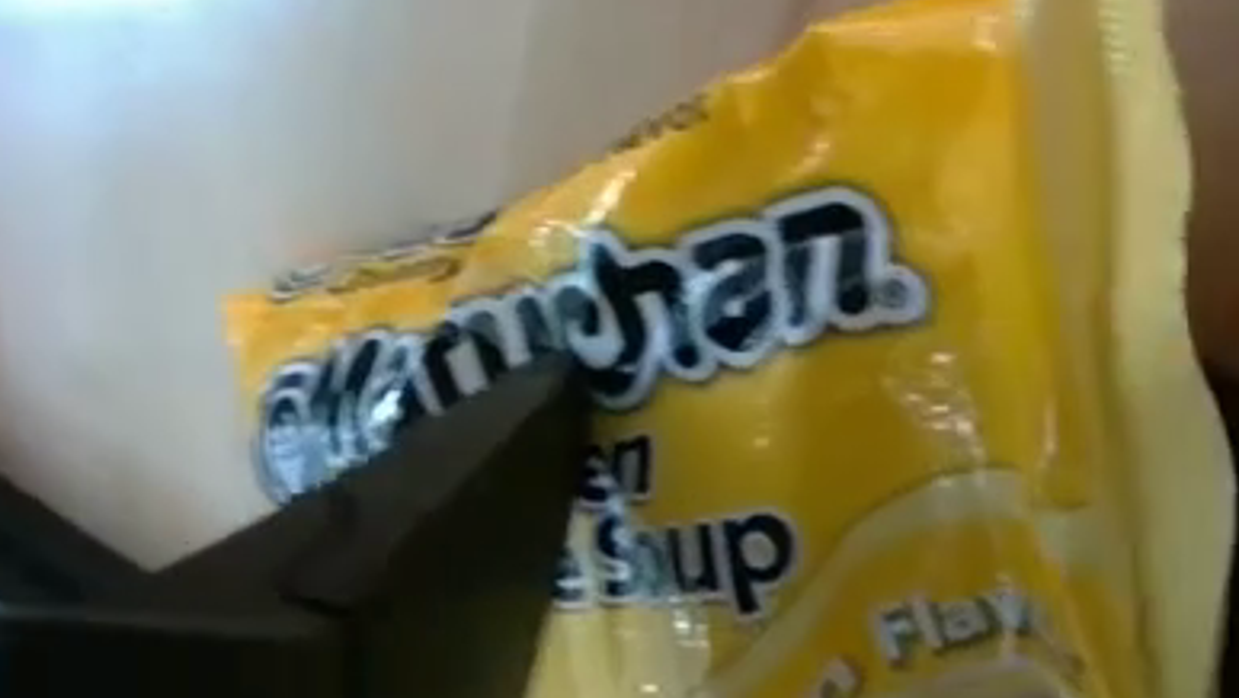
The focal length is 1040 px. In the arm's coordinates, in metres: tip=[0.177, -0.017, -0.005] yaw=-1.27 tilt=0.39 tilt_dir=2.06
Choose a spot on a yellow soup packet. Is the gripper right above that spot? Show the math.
Yellow soup packet: at (785, 392)
Going straight down, the gripper lands at: (856, 389)
Error right in the image ≈ 0.000 m
Error up in the image ≈ 0.014 m
Image right, in the arm's axes = (cos(yaw), sin(yaw)) = (cos(-1.27), sin(-1.27)) = (0.296, -0.955)
Image up, in the arm's axes = (-sin(yaw), cos(yaw)) = (0.955, 0.296)
Move = error right × image right + error up × image up = 0.000 × (0.296, -0.955) + 0.014 × (0.955, 0.296) = (0.013, 0.004) m
Goal = tip + move = (0.177, -0.017) + (0.013, 0.004) = (0.190, -0.013) m
Length of the move = √(0.013² + 0.004²) = 0.014 m
Lined up (within 0.02 m)? 0.014 < 0.02, so yes
